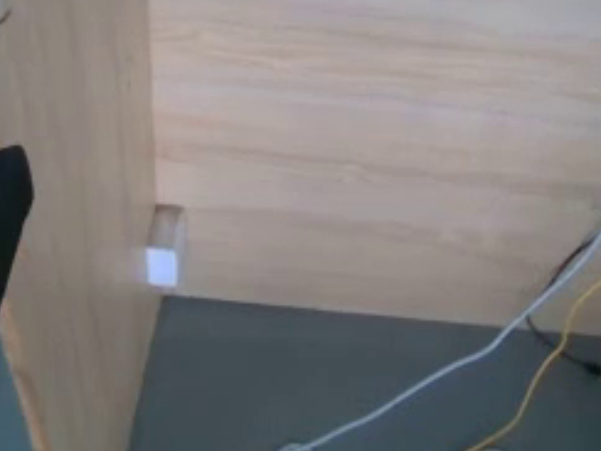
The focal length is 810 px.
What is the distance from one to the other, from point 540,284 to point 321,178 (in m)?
0.390

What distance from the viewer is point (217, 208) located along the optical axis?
3.791 feet

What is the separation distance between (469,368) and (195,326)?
1.402 ft

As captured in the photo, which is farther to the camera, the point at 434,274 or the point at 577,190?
the point at 434,274

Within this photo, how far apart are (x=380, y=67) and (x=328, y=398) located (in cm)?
51.0

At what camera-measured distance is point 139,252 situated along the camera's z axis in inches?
41.46

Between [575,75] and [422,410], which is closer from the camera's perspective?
[575,75]

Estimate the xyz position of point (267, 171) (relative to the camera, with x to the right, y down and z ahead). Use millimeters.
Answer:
(-45, -72, 1100)

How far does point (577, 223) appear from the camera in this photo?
1144 millimetres

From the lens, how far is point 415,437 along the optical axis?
3.898 feet

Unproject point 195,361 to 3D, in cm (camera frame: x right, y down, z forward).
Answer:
(-16.0, 20.8, 125.3)

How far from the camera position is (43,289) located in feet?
2.098

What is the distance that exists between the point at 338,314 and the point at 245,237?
22.1 cm

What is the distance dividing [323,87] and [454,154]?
0.199 metres

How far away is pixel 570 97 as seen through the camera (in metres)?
0.994

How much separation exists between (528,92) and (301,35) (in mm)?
284

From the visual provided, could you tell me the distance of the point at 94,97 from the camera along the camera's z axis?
71.6cm

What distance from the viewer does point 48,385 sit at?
0.683m

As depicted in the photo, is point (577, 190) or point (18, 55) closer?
point (18, 55)

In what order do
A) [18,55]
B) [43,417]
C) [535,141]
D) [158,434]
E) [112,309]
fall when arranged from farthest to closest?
[158,434]
[535,141]
[112,309]
[43,417]
[18,55]

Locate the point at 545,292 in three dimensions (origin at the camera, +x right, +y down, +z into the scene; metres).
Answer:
(0.369, 0.101, 1.244)

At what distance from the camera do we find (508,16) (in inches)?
36.17

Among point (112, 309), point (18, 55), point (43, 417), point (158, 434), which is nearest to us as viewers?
point (18, 55)
